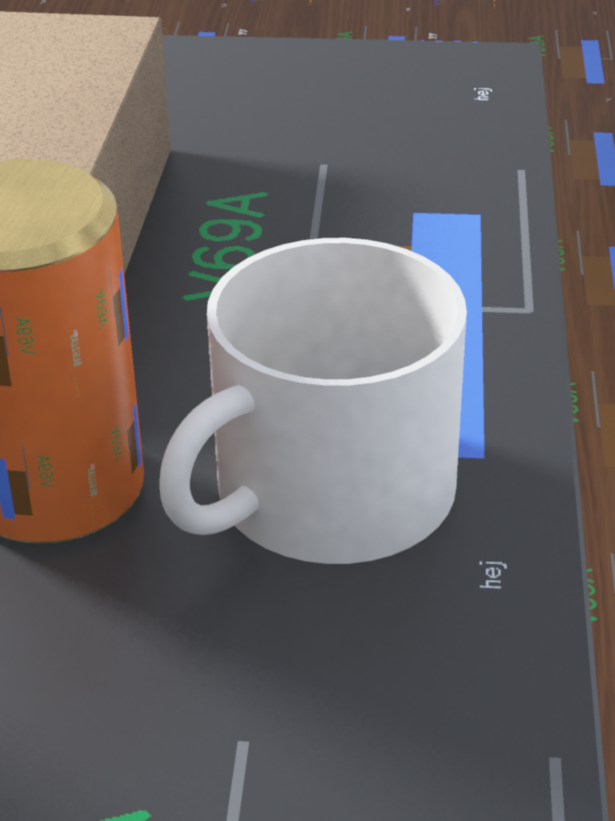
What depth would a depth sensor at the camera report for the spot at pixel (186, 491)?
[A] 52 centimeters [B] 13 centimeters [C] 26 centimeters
A

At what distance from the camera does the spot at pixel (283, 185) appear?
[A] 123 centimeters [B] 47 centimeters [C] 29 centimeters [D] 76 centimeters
D

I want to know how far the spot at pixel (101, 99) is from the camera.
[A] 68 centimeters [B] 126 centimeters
A

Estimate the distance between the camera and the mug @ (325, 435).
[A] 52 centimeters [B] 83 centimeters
A

